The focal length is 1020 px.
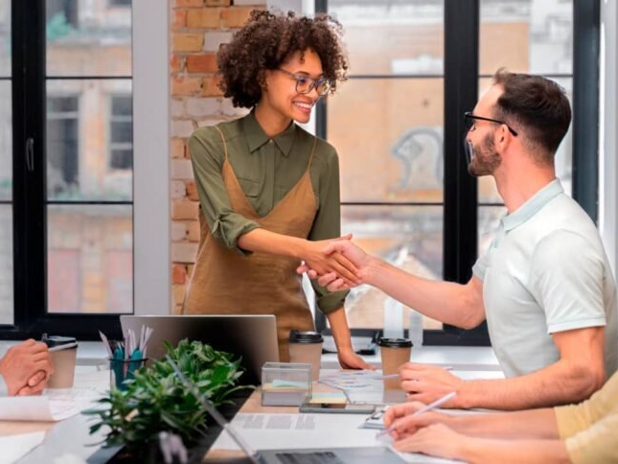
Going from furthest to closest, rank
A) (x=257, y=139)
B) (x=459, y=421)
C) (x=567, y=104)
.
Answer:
(x=257, y=139), (x=567, y=104), (x=459, y=421)

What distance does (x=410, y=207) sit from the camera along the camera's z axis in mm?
4103

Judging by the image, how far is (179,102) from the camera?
3.86 m

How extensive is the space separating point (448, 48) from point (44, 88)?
5.41 ft

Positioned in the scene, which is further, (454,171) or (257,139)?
(454,171)

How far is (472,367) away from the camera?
374 centimetres

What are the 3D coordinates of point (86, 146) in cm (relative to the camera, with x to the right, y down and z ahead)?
(-91, -35, 414)

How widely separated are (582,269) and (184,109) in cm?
221

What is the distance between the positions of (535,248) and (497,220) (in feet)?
6.78

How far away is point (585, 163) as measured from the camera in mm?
4058

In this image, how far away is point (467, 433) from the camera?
1.83m

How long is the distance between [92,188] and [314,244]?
5.53ft

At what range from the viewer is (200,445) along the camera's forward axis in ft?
5.67

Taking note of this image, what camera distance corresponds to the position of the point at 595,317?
191cm

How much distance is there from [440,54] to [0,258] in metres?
1.97

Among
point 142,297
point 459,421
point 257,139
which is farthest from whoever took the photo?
point 142,297

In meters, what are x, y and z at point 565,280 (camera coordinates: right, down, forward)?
(0.49, 0.09, 1.95)

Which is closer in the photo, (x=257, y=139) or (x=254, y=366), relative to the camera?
(x=254, y=366)

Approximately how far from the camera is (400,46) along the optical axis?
13.4 ft

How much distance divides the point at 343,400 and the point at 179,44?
2.09 metres

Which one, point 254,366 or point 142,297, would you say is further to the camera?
point 142,297

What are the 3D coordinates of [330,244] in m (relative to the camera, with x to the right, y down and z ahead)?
(0.06, 0.03, 2.76)

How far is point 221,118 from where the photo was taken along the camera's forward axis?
12.6ft
